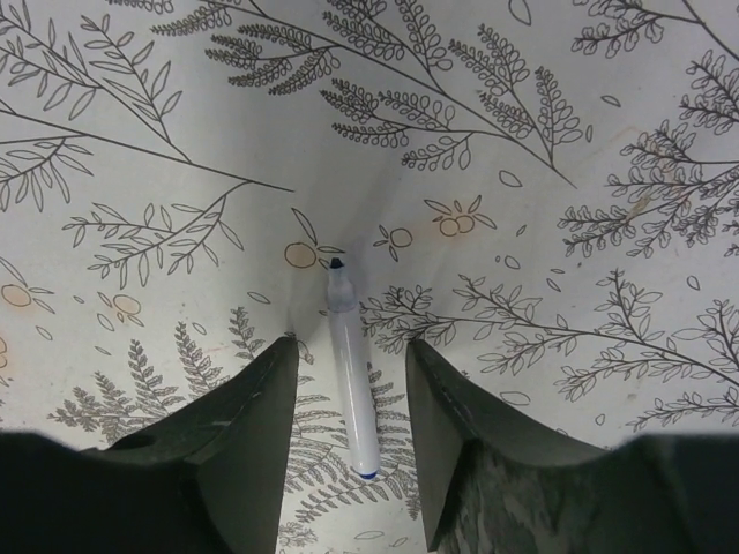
Q: Estimate the distance that separates the table at (610, 104) and the white pen at (351, 381). Roughly is fine.
A: ~10 cm
Q: Seen from the camera, which is farther off, pixel (341, 64) or the white pen at (351, 381)?
A: The white pen at (351, 381)
Q: depth of pixel (46, 121)
Roughly is fine.
A: ~12 cm
